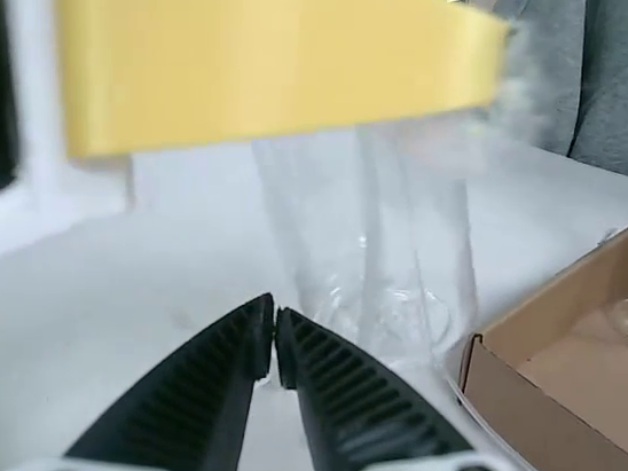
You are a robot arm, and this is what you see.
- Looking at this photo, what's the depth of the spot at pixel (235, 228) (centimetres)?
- 42.1 cm.
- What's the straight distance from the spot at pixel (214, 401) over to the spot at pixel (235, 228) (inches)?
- 12.9 in.
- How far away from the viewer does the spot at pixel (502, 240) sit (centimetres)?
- 40.0 cm.
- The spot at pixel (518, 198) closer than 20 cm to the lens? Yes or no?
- No.
